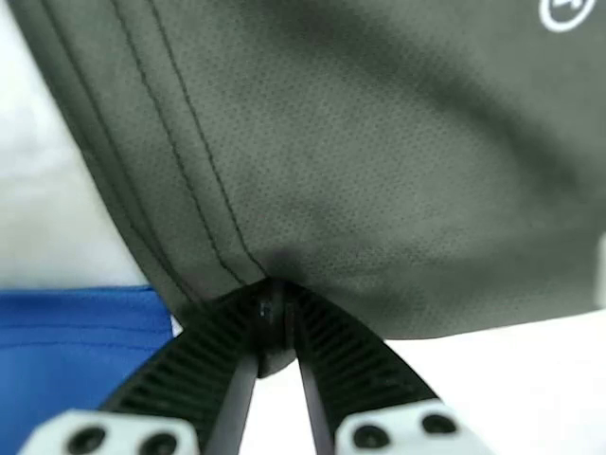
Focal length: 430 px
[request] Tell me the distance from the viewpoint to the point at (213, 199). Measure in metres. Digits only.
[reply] 0.104
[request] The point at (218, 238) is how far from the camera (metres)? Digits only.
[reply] 0.107
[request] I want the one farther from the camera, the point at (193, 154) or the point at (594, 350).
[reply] point at (594, 350)
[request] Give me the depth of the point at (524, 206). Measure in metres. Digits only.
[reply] 0.115
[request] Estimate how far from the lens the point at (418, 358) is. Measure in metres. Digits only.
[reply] 0.136
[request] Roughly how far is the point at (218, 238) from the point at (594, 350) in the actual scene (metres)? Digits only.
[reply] 0.122
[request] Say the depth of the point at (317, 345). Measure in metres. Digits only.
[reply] 0.093
